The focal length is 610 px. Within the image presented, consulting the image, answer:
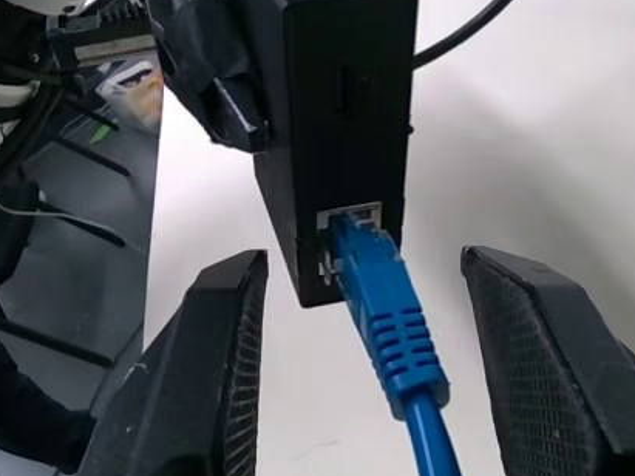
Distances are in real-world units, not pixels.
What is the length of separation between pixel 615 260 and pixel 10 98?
241 millimetres

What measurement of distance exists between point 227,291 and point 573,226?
0.192 metres

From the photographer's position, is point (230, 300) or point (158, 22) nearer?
point (230, 300)

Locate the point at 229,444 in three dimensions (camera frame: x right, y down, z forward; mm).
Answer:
(-9, 21, 61)

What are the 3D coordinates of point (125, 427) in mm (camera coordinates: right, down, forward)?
(-20, 19, 62)

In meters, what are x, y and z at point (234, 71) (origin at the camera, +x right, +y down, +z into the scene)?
(-0.015, -0.030, 0.110)

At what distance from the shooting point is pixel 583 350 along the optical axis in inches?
2.63

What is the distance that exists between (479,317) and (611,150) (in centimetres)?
18.6

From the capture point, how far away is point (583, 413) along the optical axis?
0.199 ft

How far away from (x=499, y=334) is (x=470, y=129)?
23.0 cm

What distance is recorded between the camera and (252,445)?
0.075 metres

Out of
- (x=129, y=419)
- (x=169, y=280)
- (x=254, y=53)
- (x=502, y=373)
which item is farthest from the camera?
(x=169, y=280)

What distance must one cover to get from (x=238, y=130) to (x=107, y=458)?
6.7 centimetres

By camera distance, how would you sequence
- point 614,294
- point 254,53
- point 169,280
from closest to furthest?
1. point 254,53
2. point 614,294
3. point 169,280

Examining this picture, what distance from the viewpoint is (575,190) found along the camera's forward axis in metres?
0.246

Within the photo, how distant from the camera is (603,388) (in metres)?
0.062

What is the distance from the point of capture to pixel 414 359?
9.0 cm

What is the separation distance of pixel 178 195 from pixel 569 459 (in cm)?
36.8

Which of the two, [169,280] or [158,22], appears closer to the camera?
[158,22]

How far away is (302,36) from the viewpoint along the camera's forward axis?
0.090 metres

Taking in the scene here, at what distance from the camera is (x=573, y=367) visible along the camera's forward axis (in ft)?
0.213

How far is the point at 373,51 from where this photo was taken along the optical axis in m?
0.094

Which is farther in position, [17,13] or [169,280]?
[169,280]
